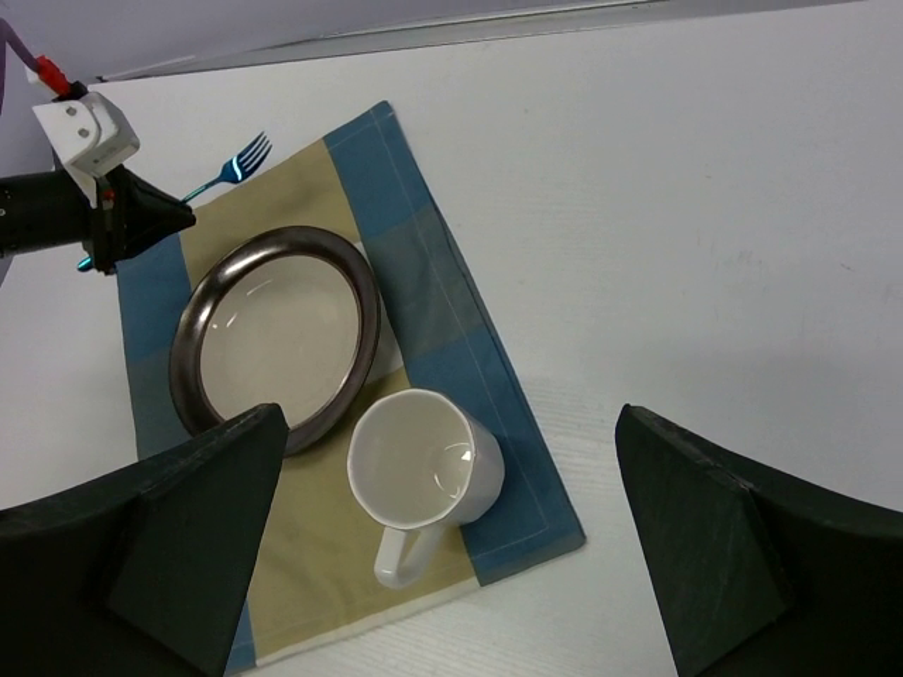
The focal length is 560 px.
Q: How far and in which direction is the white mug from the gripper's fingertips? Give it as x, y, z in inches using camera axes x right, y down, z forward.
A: (-0.6, 2.9, 10.3)
